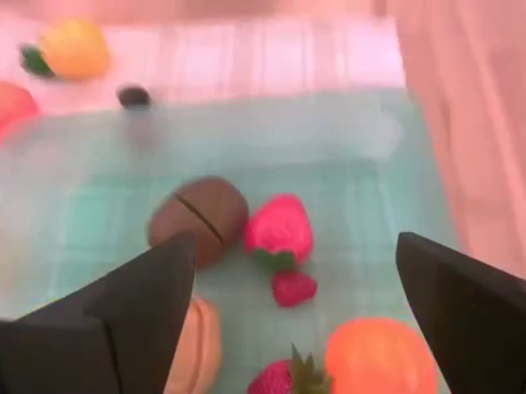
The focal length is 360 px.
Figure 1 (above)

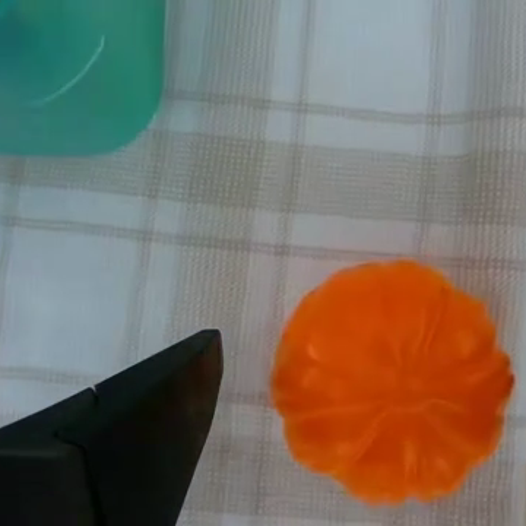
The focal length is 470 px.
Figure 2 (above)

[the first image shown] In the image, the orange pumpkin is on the right.
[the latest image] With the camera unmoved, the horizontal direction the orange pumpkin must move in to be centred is left.
